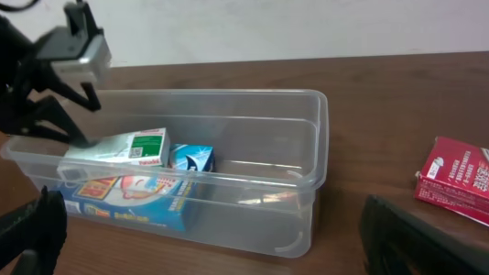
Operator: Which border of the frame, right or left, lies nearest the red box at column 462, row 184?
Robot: right
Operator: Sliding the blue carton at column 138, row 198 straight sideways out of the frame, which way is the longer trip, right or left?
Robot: right
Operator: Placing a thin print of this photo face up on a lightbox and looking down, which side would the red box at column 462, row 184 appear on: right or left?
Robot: right
